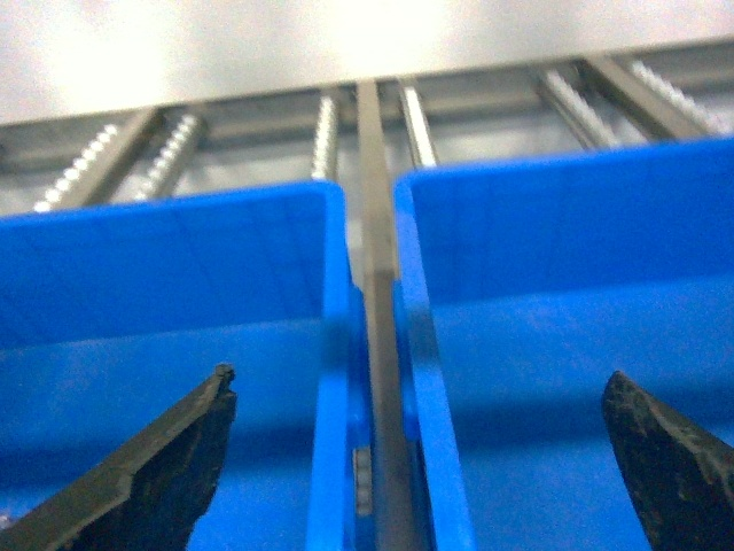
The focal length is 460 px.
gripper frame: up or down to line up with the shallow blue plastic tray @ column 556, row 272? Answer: Shift down.
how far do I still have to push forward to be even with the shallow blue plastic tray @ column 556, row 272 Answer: About 12.9 inches along the axis.
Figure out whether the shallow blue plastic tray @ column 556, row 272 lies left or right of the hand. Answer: right
